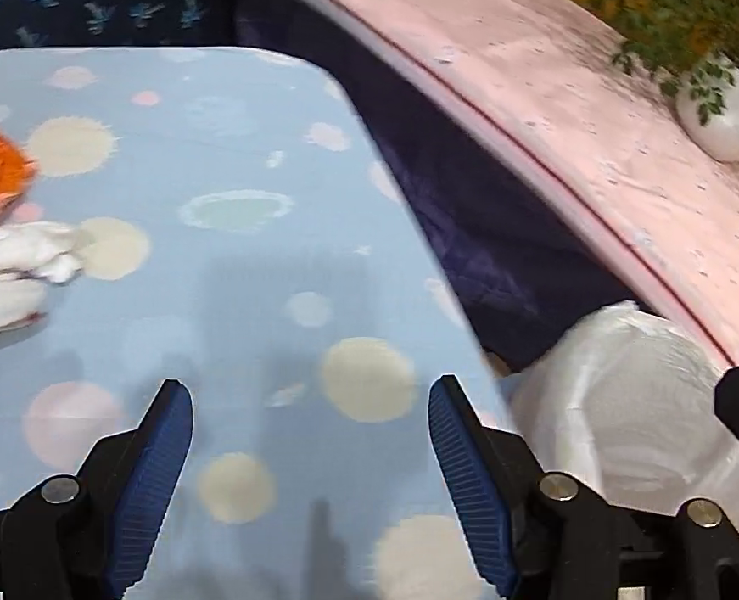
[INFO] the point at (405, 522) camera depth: 9.4 in
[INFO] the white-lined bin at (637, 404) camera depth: 16.8 in
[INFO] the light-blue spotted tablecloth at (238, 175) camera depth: 13.0 in
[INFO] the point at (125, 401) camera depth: 8.7 in
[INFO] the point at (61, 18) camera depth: 19.4 in
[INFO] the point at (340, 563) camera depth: 8.5 in
